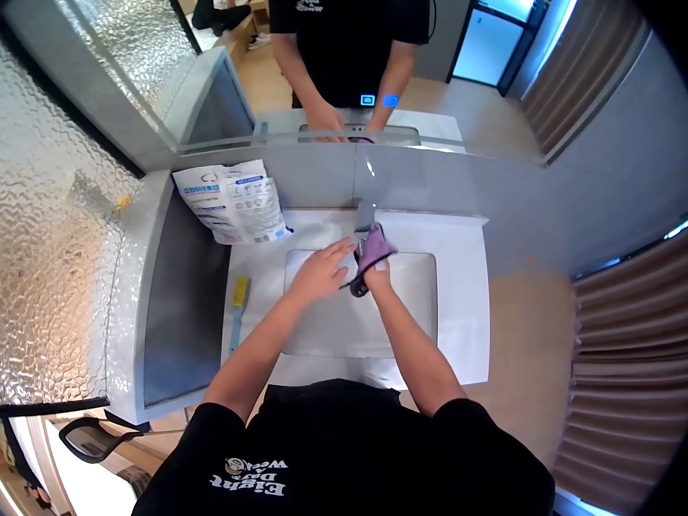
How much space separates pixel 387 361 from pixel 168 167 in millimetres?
758

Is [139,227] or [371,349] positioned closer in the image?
[139,227]

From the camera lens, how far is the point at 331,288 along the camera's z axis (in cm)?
51.3

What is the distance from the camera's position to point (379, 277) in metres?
0.565

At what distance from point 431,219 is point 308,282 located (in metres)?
0.464

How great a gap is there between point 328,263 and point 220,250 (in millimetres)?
494

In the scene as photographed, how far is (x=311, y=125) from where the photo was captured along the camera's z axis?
2.086ft

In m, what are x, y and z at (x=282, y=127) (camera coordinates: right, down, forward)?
(-0.236, -0.519, 0.944)

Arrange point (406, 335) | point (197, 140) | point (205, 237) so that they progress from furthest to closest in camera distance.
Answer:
point (205, 237), point (197, 140), point (406, 335)

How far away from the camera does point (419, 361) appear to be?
0.416 m

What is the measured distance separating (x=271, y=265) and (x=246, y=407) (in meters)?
0.460

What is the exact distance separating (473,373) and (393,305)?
39.0cm

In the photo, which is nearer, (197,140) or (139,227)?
(139,227)

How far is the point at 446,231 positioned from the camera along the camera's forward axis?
30.01 inches

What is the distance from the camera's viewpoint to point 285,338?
1.413 feet

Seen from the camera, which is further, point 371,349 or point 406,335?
point 371,349

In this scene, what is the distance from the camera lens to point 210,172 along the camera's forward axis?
1.725ft

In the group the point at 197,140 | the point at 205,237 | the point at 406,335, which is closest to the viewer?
the point at 406,335

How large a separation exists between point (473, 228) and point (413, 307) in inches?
12.39

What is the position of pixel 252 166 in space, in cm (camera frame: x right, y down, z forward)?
(-19.1, -19.6, 51.7)

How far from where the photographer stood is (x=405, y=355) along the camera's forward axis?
0.449 metres

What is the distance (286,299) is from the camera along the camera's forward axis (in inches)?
18.21

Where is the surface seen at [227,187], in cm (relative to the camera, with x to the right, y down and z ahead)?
(-26.6, -16.4, 55.4)
